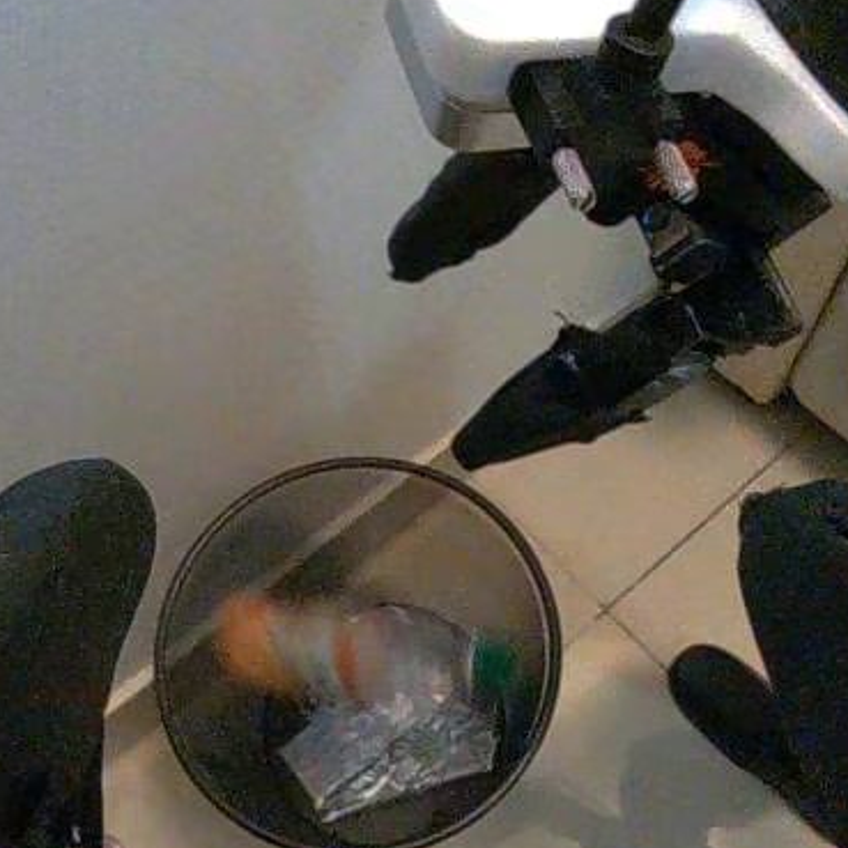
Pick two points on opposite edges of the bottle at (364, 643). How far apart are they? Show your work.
Real span ≈ 7.5 cm
Edges: (360, 704), (367, 610)
Span in pixels = √((367 − 360)² + (704 − 610)²) = 94 px
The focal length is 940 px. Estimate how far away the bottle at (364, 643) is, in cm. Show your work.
Distance = focal length × real span / span in pixels = 940 × 7.5 / 94 = 75.0 cm
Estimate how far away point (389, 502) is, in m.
0.713
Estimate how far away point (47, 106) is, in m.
0.370
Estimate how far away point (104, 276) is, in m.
0.450
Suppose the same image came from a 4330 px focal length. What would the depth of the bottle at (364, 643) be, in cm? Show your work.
Distance = focal length × real span / span in pixels = 4330 × 7.5 / 94 = 345.5 cm
